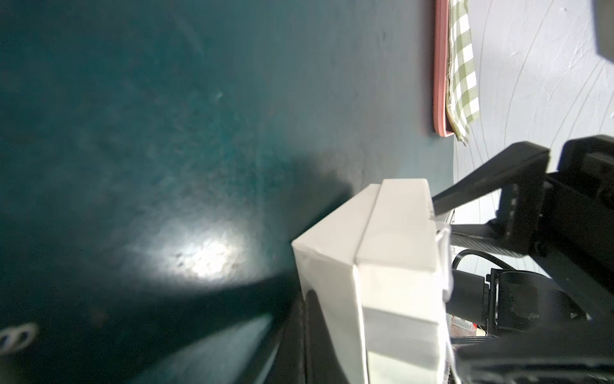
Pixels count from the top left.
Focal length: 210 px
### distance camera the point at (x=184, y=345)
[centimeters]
6 cm

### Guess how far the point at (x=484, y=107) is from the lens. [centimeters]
48 cm

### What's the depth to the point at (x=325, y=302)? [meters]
0.09 m

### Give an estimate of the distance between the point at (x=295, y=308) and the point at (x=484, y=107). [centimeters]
60 cm

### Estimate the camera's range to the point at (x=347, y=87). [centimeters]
12 cm

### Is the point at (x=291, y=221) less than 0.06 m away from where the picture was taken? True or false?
False

